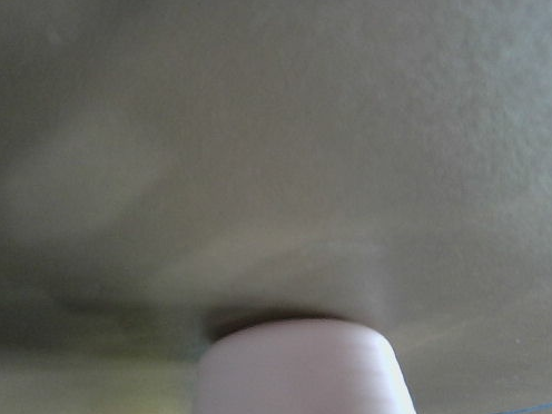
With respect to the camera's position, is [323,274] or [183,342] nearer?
[323,274]

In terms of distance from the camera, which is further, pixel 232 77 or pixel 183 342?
pixel 183 342

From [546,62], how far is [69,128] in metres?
0.061

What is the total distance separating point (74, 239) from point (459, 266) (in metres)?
0.082

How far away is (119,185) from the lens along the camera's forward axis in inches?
3.10

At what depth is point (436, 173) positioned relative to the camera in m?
0.084

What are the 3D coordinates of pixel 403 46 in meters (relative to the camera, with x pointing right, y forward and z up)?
(0.015, 0.060, 0.019)

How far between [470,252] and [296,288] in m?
0.039

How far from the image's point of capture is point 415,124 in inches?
2.86

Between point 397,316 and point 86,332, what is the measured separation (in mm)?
84

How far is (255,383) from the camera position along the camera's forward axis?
0.123 m

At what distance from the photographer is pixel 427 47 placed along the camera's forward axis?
6.1 centimetres

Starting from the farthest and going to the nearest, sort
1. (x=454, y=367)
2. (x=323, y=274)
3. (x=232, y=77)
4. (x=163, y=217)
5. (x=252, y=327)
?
(x=454, y=367) → (x=252, y=327) → (x=323, y=274) → (x=163, y=217) → (x=232, y=77)

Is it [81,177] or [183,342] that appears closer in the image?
[81,177]

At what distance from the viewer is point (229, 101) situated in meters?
0.065

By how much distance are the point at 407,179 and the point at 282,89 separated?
31mm

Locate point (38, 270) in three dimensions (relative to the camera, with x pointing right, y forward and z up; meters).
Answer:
(-0.048, 0.102, -0.013)

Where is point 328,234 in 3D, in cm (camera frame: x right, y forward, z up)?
(1.0, 9.9, -0.5)

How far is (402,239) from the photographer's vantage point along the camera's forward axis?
0.104 m

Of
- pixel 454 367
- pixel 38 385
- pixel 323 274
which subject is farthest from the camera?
pixel 454 367

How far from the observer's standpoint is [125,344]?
0.147 m

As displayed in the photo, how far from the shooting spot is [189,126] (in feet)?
0.225

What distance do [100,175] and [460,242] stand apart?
0.072 meters
